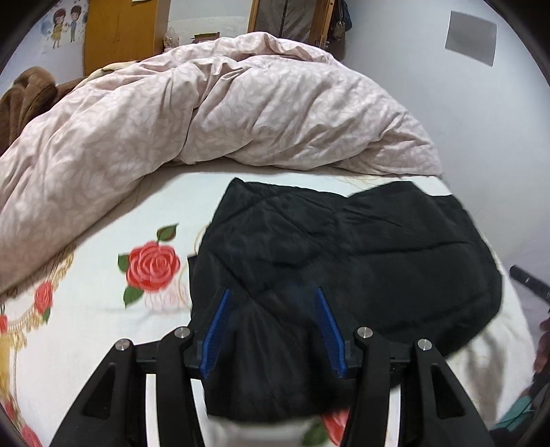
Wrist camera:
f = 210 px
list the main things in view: bed, bunched-up blanket, black garment, gripper fingers
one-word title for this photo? Laundry
Say the depth of the point at (348, 389). [m] Return JSON. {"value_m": 0.124}
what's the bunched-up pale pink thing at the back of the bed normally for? keeping warm in bed
